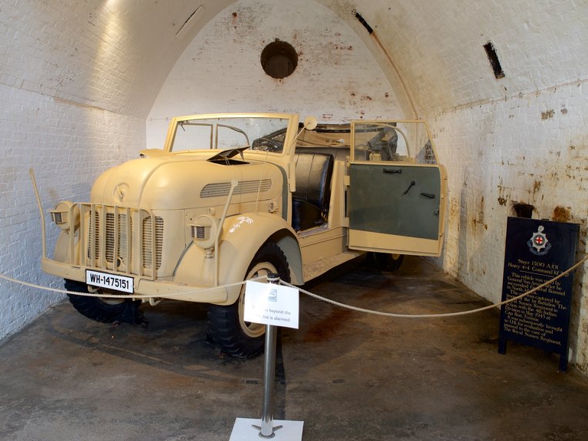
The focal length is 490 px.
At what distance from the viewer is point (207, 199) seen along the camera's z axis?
3817 mm

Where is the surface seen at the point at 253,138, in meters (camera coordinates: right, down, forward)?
(-0.40, -0.82, 4.92)

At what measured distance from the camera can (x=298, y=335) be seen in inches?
173

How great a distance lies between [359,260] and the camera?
7.47 metres

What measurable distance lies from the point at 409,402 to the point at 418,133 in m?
5.56

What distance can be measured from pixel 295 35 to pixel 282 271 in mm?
5278

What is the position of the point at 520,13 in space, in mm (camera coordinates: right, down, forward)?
(1885, -1726, 4100)

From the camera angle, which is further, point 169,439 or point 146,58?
point 146,58

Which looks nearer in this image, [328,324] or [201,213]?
[201,213]

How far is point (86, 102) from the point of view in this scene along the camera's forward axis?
566cm

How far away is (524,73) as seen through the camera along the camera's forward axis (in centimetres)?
451

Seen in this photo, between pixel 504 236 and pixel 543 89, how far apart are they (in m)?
1.50

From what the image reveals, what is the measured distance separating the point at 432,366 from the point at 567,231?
1.43 meters

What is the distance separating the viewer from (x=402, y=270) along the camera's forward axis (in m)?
6.97

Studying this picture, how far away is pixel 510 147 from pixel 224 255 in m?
3.24

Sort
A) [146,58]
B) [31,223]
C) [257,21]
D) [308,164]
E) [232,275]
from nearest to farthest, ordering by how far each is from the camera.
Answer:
1. [232,275]
2. [31,223]
3. [308,164]
4. [146,58]
5. [257,21]

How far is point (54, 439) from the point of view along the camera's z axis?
2740mm

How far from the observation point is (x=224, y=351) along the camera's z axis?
3818 mm

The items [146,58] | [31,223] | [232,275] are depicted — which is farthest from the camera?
[146,58]

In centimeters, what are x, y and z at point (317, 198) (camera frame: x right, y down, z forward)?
(26, -25, 557)

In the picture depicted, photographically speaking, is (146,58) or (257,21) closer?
(146,58)

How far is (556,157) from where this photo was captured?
13.5 feet

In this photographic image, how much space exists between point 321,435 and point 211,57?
6662mm
